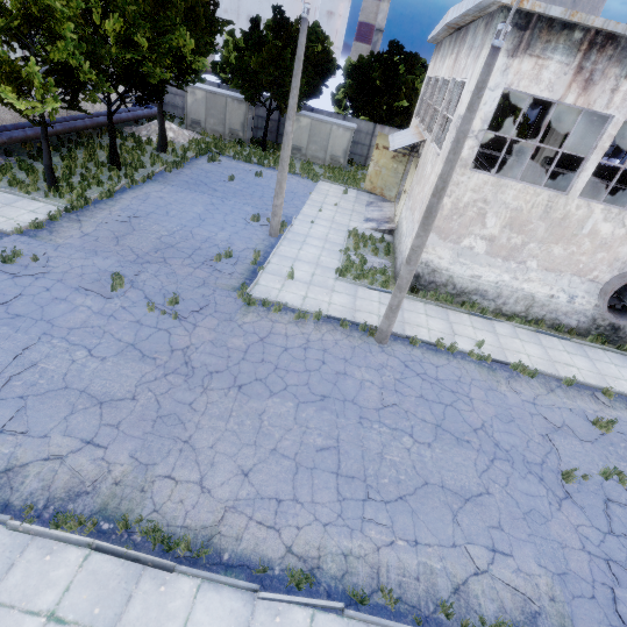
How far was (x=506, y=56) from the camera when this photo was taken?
39.3ft

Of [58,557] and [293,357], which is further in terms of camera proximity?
[293,357]

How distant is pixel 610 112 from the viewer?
12277 millimetres

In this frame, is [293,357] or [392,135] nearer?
[293,357]

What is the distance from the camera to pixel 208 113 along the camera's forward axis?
3239 cm

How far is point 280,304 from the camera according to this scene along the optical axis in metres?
13.2

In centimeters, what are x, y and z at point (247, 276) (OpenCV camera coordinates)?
(-265, -147, 1503)

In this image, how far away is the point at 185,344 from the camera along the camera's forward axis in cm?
1107

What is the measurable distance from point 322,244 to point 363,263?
2.84m

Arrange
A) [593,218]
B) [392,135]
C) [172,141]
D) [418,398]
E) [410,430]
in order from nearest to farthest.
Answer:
[410,430]
[418,398]
[593,218]
[392,135]
[172,141]

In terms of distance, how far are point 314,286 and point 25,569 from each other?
11832 millimetres

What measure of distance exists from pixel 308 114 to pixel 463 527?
3185 centimetres

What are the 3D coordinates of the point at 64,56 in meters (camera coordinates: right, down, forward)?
(-9.53, -9.82, 14.75)

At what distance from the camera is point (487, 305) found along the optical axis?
16546 mm

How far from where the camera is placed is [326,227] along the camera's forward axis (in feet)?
69.5

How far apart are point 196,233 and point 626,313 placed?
1902 cm

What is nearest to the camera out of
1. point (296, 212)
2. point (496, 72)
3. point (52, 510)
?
point (52, 510)

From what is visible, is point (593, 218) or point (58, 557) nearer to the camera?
point (58, 557)

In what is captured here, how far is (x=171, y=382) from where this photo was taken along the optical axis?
9.80m

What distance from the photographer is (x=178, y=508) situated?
721 cm

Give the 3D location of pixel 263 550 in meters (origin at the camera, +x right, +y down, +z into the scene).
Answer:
(-0.94, 4.49, 6.88)

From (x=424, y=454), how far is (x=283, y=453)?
3678mm

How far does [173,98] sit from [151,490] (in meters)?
38.2
